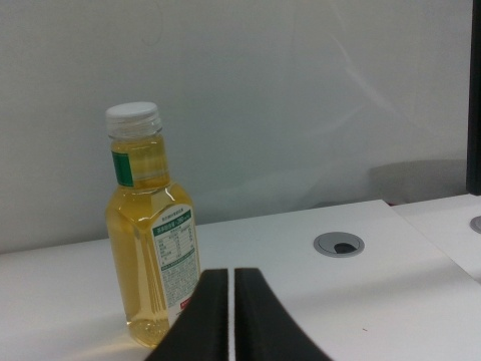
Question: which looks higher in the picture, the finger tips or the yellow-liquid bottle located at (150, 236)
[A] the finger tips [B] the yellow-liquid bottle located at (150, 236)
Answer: B

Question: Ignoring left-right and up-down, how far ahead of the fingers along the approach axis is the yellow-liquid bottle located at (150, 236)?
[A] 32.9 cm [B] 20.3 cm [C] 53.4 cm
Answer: B

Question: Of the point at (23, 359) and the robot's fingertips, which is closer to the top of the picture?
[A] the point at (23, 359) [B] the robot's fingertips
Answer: B

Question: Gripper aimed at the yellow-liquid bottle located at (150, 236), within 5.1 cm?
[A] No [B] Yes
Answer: A

